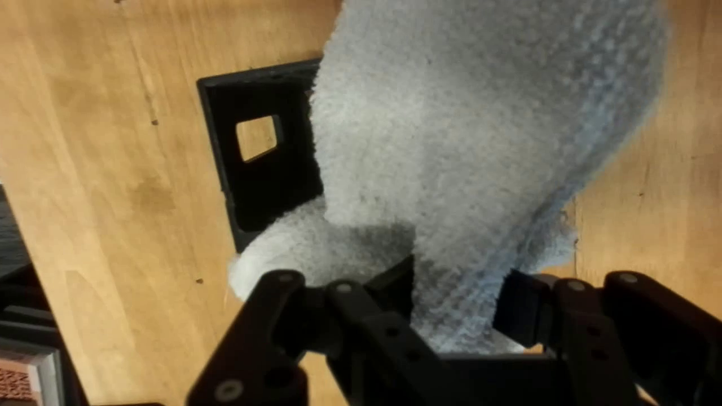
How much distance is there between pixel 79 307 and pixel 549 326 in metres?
0.41

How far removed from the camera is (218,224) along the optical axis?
33.7 cm

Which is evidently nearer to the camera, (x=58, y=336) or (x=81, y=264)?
(x=81, y=264)

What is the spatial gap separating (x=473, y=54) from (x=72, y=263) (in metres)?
0.38

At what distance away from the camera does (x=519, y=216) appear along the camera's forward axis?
4.98 inches

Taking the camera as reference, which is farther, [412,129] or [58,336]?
[58,336]

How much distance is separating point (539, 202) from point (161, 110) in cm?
29.0

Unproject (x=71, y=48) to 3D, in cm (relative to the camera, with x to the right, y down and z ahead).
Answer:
(-21.8, -11.8, 30.9)

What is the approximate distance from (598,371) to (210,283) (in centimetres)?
32.6

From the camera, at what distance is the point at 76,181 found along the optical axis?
340 millimetres

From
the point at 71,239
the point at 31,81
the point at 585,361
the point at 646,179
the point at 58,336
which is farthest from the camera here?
the point at 58,336

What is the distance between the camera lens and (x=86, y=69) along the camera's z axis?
12.31 inches

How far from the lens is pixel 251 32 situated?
29.3 cm

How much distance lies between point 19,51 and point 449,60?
1.143 ft

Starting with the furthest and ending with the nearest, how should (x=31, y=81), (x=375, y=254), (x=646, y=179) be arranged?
1. (x=31, y=81)
2. (x=646, y=179)
3. (x=375, y=254)

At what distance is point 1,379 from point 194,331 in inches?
31.89

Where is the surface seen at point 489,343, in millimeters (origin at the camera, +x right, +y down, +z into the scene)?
(41, 44, 132)

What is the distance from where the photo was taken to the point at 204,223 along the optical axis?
338 mm

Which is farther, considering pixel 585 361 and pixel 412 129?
pixel 412 129

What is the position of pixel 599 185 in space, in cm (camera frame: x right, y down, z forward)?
(17.3, -1.4, 30.2)

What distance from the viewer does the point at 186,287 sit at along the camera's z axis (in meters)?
0.36

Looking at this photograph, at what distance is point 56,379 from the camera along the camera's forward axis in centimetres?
89.4

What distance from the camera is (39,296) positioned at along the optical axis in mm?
1038
